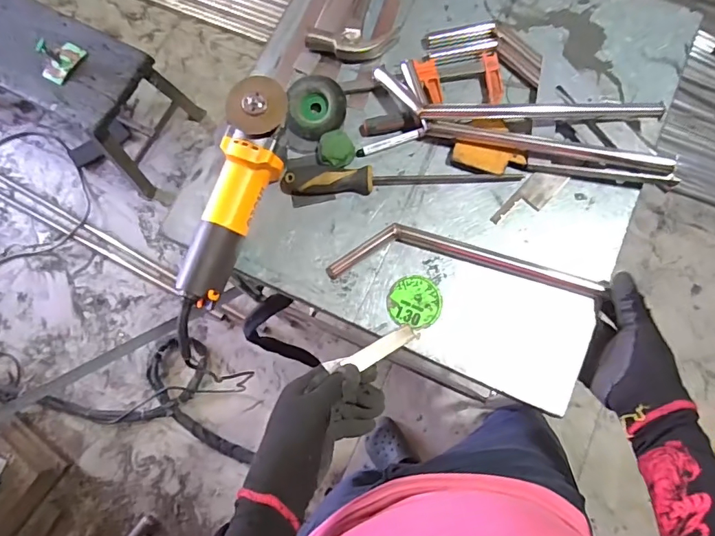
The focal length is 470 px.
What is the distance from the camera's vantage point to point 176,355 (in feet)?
4.90

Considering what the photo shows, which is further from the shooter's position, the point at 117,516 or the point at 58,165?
the point at 58,165

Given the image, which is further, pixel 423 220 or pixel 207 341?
pixel 207 341

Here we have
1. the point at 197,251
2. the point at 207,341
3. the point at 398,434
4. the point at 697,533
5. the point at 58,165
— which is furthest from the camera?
the point at 58,165

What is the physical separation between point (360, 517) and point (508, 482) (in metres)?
0.16

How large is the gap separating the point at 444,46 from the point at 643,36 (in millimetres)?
280

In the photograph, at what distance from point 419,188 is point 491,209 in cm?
9.8

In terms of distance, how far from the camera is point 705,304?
1.40 metres

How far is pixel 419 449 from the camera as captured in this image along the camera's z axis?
1.37m

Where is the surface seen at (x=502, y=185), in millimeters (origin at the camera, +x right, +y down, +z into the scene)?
(190, -107, 605)

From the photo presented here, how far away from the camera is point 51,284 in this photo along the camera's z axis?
5.242 ft

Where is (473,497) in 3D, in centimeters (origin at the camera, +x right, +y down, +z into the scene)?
(10.2, 20.1, 40.8)

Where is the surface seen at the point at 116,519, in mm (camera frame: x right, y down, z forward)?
(-692, 727, 1393)

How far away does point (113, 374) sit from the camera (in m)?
1.50

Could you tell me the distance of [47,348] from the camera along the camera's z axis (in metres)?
1.56

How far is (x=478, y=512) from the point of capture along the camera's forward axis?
1.210ft

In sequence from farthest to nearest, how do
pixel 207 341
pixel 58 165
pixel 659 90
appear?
pixel 58 165 → pixel 207 341 → pixel 659 90

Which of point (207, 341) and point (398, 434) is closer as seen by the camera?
point (398, 434)

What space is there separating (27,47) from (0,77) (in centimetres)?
10.7

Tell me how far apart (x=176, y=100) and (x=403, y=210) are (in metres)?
1.23

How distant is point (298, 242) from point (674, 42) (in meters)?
0.59

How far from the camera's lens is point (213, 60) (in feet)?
5.76

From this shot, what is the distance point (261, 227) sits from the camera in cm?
62.8
